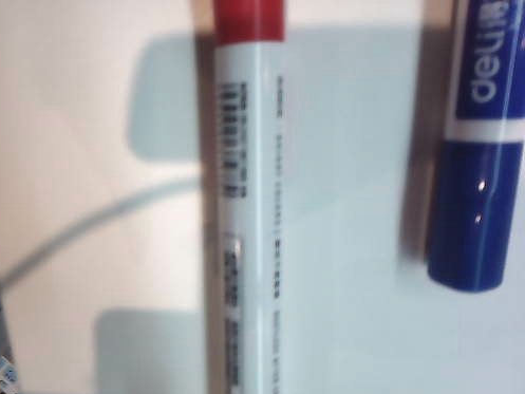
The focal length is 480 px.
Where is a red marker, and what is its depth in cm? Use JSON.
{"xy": [248, 243], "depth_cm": 10.8}
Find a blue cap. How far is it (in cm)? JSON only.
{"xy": [483, 157], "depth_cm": 9.9}
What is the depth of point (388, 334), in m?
0.13
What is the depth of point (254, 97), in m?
0.10
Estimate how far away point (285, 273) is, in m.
0.13
